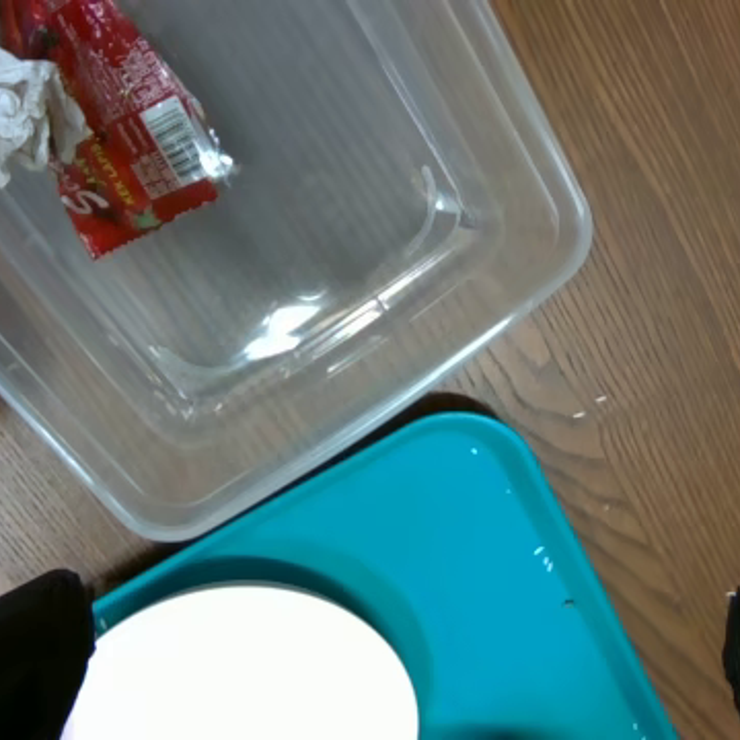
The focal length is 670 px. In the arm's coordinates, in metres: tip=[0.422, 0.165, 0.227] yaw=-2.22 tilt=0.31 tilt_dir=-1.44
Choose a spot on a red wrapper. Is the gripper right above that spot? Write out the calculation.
Red wrapper: at (142, 175)
Where the gripper would land: (302, 328)
Error right in the picture ≈ -0.061 m
Error up in the picture ≈ 0.068 m
Picture right, in the arm's axes = (cos(yaw), sin(yaw)) = (cos(-2.22), sin(-2.22)) = (-0.605, -0.797)
Picture up, in the arm's axes = (-sin(yaw), cos(yaw)) = (0.797, -0.605)
Move = error right × picture right + error up × picture up = -0.061 × (-0.605, -0.797) + 0.068 × (0.797, -0.605) = (0.091, 0.007) m
Goal = tip + move = (0.422, 0.165) + (0.091, 0.007) = (0.513, 0.172) m
Length of the move = √(0.091² + 0.007²) = 0.091 m
Lined up (within 0.02 m)? 0.091 ≥ 0.02, so no
